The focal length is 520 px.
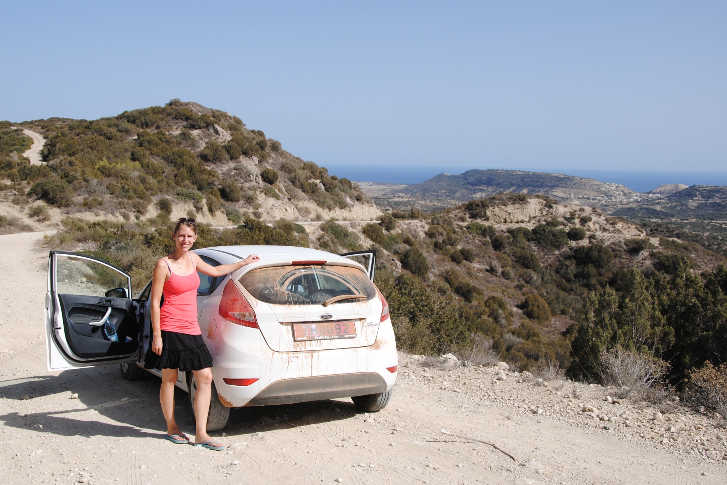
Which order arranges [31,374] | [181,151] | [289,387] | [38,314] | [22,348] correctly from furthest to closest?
[181,151] > [38,314] > [22,348] > [31,374] > [289,387]

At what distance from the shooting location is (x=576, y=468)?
397cm

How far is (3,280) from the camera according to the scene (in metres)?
11.7

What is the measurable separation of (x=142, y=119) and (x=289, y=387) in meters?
41.5

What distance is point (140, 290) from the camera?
1219 centimetres

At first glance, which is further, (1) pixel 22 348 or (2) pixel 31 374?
(1) pixel 22 348

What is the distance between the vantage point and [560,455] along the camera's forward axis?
4242 millimetres

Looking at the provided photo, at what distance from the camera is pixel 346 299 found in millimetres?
4305

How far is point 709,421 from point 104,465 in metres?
5.42

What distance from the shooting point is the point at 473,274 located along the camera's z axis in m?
32.5

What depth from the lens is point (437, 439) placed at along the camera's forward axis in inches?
177

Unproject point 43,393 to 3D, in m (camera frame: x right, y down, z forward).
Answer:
(-3.46, 1.63, 5.58)

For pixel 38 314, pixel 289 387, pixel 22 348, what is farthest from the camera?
pixel 38 314

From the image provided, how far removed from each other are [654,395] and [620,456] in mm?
1691

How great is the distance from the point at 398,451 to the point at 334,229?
26.5 metres

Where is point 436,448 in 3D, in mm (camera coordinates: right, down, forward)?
(604, 1700, 4254)

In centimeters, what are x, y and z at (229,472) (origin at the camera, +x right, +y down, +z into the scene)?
(-95, 162, 364)

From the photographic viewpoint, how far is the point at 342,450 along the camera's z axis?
13.6 ft

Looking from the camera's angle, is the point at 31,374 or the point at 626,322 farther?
the point at 626,322

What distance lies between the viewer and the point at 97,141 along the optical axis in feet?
111

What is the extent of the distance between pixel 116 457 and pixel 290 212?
3127 centimetres

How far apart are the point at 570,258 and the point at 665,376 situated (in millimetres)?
31449

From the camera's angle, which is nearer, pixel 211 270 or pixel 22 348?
pixel 211 270
